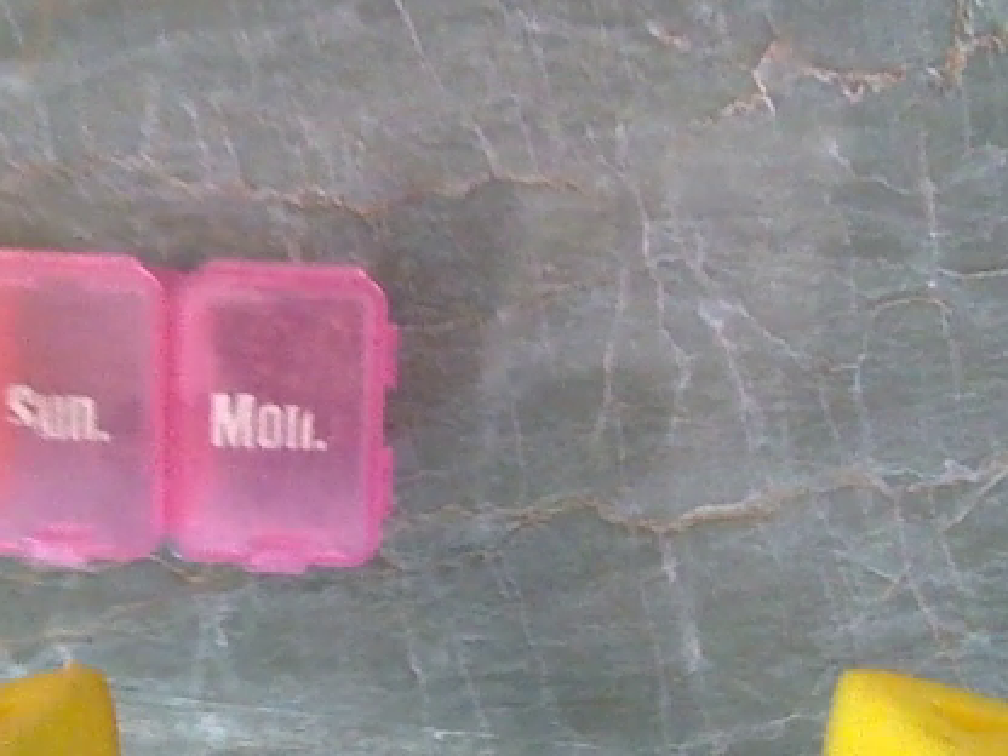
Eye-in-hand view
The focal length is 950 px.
| depth to the pink box seen at column 284, row 345 | 4.9 in. |
| the pink box seen at column 284, row 345 actual length | 1.6 in. |
| the pink box seen at column 284, row 345 span across | 1.1 in. |
